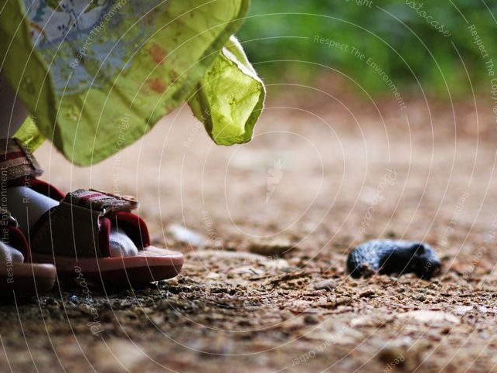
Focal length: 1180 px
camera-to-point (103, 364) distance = 22.8 inches
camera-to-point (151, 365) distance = 22.9 inches
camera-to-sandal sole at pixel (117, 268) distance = 26.5 inches
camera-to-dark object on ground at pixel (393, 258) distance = 32.0 inches
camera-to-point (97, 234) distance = 26.4 inches
